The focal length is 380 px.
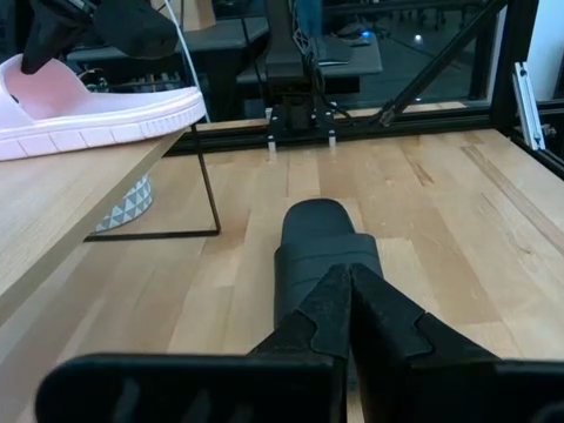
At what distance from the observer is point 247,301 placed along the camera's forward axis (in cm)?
36.1

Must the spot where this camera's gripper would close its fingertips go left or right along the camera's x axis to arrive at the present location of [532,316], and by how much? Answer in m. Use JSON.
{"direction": "right", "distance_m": 0.189}

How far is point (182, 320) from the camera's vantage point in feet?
1.149

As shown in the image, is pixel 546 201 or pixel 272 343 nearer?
pixel 272 343

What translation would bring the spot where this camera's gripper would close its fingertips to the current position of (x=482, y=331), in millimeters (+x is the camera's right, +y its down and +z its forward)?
(142, 77, 183)

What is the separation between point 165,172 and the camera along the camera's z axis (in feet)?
2.159

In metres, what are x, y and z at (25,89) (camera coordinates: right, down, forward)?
(-0.219, -0.104, 0.344)

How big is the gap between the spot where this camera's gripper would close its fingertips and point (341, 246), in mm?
209

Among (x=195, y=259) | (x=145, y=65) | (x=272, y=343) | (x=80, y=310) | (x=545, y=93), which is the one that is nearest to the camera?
(x=272, y=343)

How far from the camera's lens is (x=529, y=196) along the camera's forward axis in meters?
0.457

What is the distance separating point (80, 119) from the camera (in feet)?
1.025

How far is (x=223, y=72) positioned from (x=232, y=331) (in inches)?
30.94

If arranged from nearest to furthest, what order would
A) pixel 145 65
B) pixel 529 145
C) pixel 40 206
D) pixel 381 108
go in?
pixel 40 206 → pixel 529 145 → pixel 381 108 → pixel 145 65

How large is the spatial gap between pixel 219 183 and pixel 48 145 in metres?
0.292

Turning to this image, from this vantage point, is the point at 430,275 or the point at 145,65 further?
the point at 145,65

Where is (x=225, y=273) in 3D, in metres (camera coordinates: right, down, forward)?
(-0.058, 0.064, 0.402)

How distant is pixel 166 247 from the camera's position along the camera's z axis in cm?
45.9

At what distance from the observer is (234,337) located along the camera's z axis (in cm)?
32.3

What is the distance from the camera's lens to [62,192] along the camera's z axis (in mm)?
259

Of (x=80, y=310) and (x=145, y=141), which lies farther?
(x=80, y=310)

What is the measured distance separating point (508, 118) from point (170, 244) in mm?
598

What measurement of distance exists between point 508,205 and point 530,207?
0.083 feet

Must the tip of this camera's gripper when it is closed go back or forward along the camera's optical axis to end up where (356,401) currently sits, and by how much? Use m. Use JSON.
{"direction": "forward", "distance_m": 0.148}

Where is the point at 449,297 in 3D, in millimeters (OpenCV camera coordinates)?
(150, 77, 328)

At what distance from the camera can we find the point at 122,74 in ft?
3.303

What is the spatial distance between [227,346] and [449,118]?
58.4 cm

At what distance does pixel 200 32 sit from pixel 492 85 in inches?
32.82
